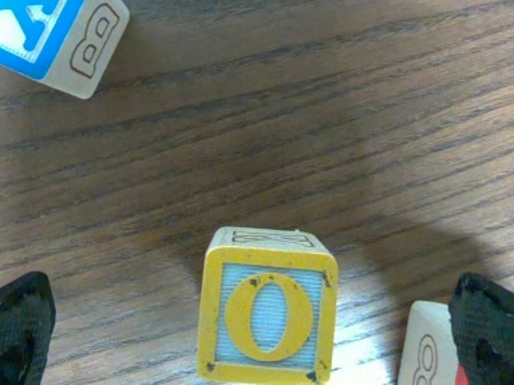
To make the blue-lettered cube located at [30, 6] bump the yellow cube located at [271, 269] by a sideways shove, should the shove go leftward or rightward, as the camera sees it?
rightward
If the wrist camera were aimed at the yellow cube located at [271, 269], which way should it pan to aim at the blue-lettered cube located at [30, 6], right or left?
left
